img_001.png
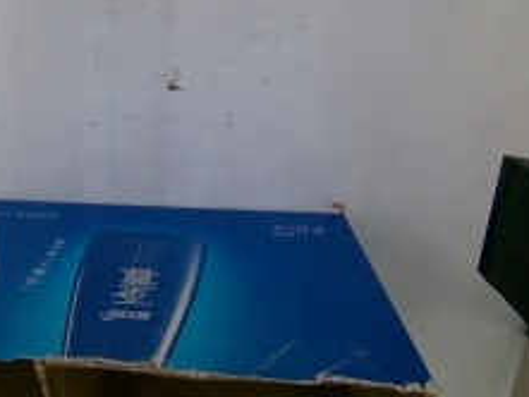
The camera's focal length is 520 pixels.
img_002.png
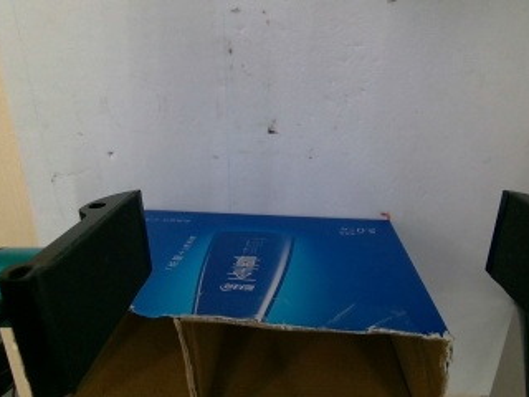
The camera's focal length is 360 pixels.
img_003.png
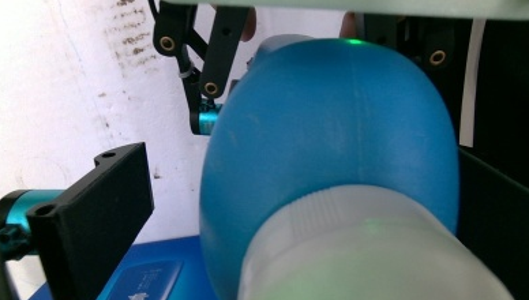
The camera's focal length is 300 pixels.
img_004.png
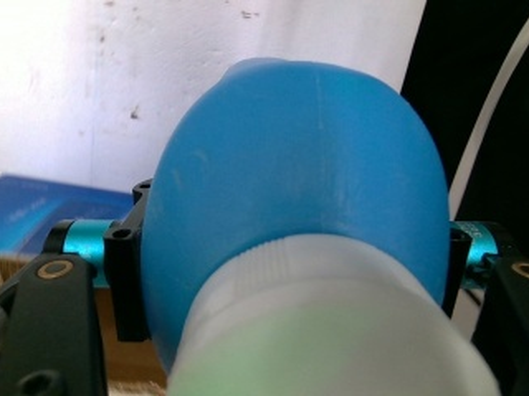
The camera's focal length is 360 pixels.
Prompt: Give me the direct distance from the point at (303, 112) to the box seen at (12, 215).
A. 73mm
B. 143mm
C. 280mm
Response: C. 280mm

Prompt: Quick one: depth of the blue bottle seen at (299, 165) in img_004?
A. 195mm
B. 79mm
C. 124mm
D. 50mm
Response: B. 79mm

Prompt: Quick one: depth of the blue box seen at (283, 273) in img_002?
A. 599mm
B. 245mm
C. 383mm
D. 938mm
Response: B. 245mm

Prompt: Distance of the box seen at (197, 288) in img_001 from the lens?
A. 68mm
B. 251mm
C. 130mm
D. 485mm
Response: B. 251mm

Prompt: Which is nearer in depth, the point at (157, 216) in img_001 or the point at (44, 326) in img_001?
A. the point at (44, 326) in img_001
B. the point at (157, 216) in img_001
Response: A. the point at (44, 326) in img_001

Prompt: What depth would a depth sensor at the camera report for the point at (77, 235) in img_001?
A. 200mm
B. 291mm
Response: B. 291mm

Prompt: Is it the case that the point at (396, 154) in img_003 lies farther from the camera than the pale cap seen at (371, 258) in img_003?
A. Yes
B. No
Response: A. Yes

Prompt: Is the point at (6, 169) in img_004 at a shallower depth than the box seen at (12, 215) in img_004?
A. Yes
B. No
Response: B. No

